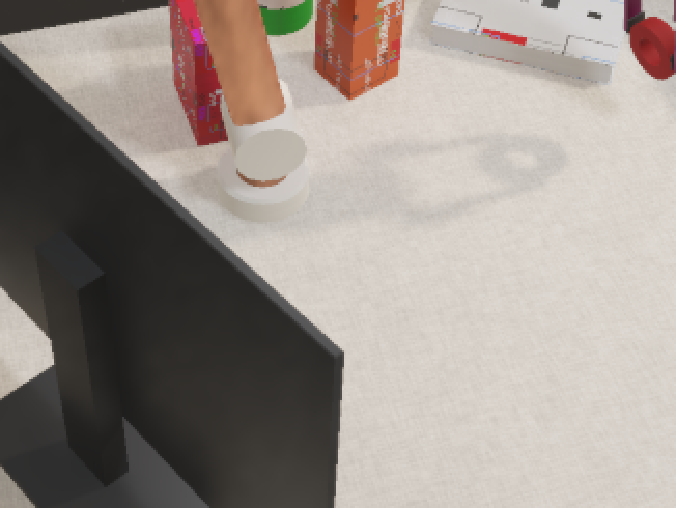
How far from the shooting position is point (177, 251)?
0.972 meters

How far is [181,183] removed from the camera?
5.032 feet

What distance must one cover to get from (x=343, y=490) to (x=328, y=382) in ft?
1.408

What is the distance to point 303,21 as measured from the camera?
1692 mm

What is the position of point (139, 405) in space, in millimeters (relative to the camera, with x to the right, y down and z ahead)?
(-158, 121, 1191)

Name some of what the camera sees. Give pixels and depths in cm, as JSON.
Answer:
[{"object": "monitor", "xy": [117, 320], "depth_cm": 113.0}, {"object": "book", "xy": [531, 17], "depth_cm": 167.8}]

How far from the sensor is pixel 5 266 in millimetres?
1280

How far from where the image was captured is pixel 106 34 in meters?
1.680

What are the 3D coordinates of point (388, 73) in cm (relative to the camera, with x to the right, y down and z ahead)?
(5.7, -20.0, 163.6)

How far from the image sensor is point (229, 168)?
1.501 m

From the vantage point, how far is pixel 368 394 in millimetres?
1372

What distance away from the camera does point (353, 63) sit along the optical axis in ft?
5.183
